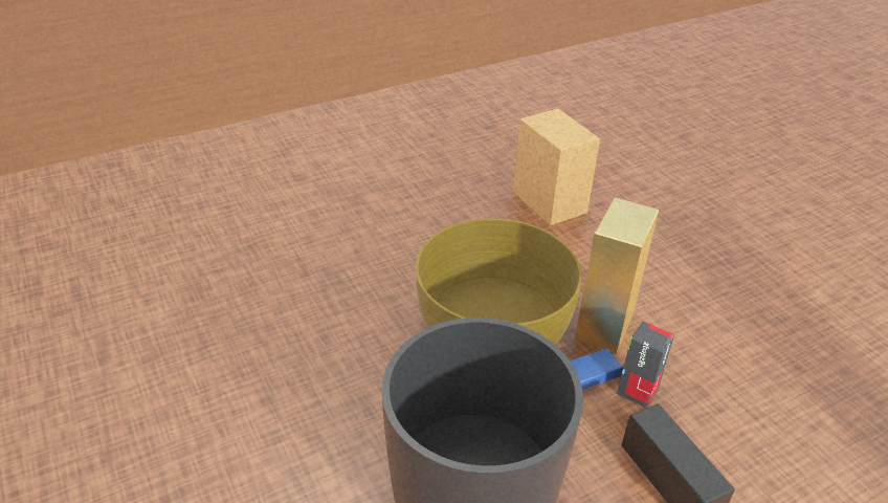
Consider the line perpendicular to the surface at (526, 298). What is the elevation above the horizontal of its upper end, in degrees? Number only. 90
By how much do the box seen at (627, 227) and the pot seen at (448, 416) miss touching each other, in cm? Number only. 9.6
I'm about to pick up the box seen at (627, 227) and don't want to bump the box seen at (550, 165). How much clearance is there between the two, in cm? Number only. 10.5
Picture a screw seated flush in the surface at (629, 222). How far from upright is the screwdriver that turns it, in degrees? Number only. 0
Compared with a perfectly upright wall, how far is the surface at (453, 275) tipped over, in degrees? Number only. 18
